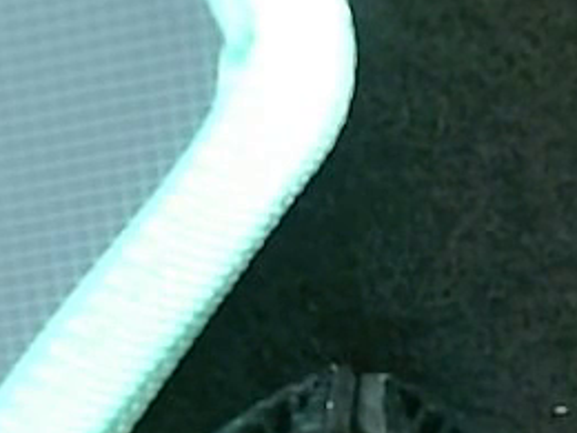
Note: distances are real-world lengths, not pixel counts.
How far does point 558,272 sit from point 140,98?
60 millimetres

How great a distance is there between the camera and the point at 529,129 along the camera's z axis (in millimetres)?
135

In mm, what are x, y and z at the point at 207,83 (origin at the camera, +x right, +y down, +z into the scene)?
(-10, -17, 128)

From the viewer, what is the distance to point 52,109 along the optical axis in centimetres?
13.2

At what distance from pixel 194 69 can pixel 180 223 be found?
2.3 centimetres

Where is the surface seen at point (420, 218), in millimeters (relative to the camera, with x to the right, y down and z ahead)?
(18, 0, 139)

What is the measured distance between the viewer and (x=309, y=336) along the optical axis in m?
0.143

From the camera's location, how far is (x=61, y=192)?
0.133 m

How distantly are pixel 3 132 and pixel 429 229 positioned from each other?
5.7 cm

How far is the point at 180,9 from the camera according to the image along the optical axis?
128 mm

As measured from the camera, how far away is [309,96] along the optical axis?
122mm

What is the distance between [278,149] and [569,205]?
4.4cm

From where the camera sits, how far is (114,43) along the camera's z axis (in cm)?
13.0

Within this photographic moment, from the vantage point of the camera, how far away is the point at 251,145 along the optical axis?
0.384ft

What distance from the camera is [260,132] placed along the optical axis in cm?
11.7

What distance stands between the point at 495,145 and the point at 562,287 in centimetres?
2.2

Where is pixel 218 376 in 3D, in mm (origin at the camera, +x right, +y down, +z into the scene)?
(-10, 23, 146)

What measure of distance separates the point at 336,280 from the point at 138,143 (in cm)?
3.3
